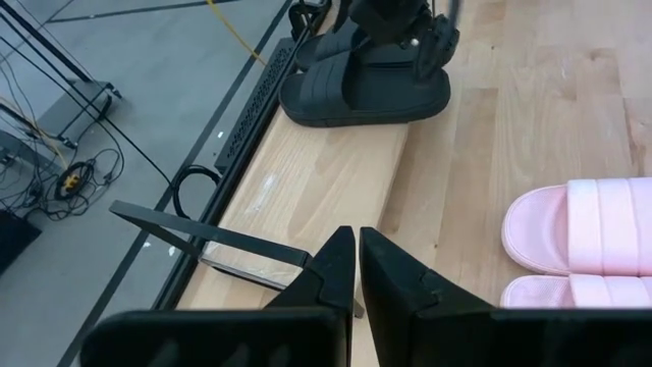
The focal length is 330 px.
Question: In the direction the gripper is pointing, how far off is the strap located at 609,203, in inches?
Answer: About 6.8 in, forward only.

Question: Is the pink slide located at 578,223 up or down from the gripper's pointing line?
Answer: Move the gripper down.

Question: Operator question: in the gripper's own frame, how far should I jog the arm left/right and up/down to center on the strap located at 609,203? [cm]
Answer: You'd move 24.1 cm right and 5.8 cm down.

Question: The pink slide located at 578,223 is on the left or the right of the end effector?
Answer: Right for the pink slide located at 578,223.

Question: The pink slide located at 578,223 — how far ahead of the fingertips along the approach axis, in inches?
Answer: 6.7 in or so.

